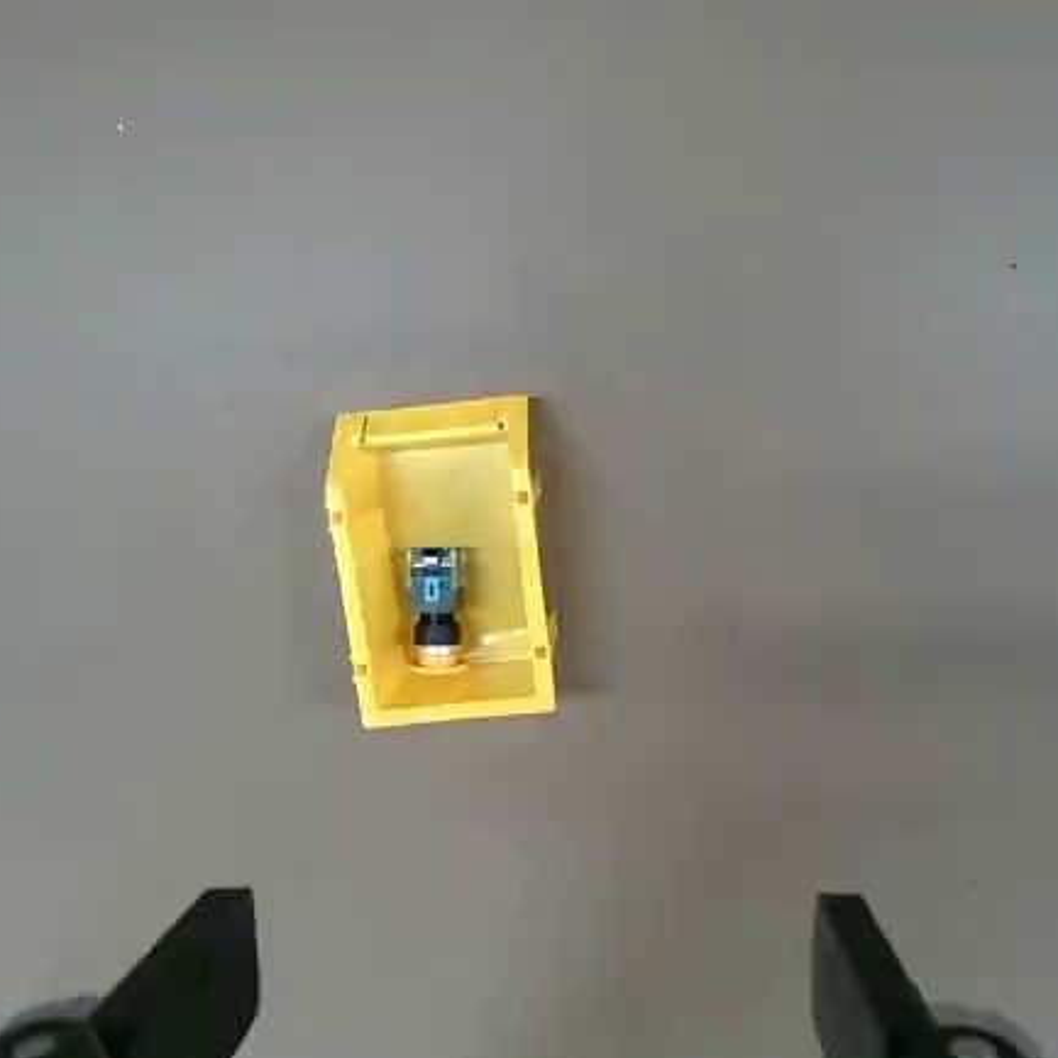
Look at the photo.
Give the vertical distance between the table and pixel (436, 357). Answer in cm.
0.0 cm

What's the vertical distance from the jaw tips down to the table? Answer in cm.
45.3 cm

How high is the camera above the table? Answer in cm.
59.4 cm

